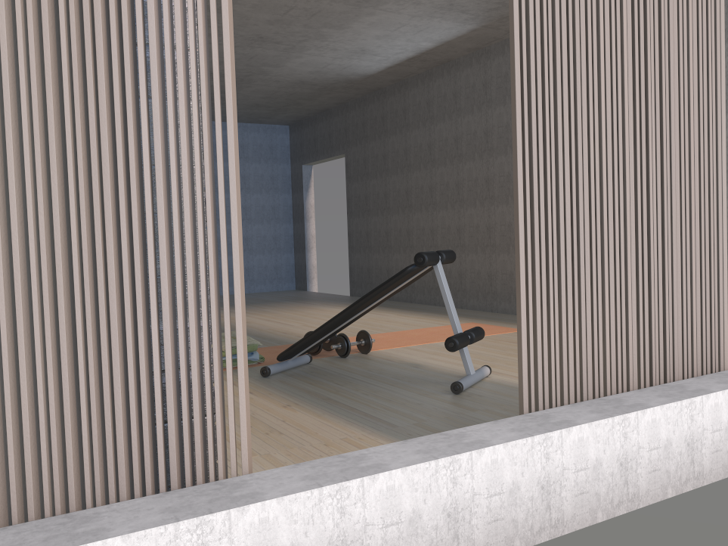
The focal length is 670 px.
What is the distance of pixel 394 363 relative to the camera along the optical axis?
175 inches

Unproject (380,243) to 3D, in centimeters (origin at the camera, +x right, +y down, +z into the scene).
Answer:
(22, -40, 894)

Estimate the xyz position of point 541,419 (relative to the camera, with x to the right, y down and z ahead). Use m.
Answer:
(0.54, 0.45, 2.06)

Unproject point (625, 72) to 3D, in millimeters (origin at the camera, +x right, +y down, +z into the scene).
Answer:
(916, -701, 2356)

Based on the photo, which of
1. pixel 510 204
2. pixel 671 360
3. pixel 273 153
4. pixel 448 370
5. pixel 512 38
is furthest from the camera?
pixel 273 153

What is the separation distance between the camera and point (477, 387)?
3.66m

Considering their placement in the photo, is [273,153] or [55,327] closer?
[55,327]

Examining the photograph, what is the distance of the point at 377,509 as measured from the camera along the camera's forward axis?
1634 mm

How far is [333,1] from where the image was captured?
545 cm

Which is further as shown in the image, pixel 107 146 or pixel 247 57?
pixel 247 57

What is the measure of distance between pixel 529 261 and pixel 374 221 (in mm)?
6934

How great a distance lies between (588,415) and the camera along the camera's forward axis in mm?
2084

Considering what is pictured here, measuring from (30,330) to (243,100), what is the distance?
813 centimetres

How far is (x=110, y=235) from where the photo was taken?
150 cm

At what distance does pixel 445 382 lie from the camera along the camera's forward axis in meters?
3.82

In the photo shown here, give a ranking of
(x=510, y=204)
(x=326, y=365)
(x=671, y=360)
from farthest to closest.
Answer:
(x=510, y=204) > (x=326, y=365) > (x=671, y=360)

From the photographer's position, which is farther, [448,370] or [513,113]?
[448,370]

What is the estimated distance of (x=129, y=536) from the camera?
1.34m

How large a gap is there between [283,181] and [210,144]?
31.8 ft

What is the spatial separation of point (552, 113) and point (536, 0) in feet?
1.18

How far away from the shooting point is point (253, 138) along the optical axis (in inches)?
430

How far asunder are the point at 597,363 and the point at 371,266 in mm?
6906

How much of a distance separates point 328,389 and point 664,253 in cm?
195
